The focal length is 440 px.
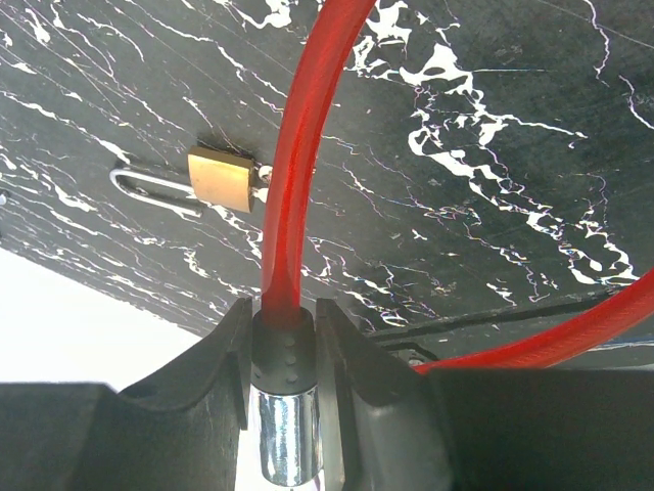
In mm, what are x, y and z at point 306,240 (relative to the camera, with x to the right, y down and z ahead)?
(-19, -4, 392)

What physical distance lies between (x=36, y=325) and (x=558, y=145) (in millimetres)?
710

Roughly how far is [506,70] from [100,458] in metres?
0.23

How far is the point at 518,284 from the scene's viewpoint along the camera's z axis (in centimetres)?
38.0

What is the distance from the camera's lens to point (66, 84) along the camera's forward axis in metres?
0.28

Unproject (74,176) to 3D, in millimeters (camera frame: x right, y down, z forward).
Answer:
(-228, -62, 381)

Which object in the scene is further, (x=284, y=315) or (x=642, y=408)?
(x=284, y=315)

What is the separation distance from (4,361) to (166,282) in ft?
0.95

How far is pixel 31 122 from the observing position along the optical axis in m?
0.33

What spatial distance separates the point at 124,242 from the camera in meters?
0.48

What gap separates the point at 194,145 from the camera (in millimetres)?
311

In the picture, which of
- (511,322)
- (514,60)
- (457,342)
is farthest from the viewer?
(457,342)

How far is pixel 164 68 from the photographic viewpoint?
257 millimetres

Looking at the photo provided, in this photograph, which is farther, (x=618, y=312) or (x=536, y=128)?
(x=536, y=128)

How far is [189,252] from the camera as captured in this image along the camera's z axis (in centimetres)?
46.4

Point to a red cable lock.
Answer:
[298,153]

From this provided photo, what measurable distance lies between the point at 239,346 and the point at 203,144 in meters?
0.24

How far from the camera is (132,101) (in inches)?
11.25
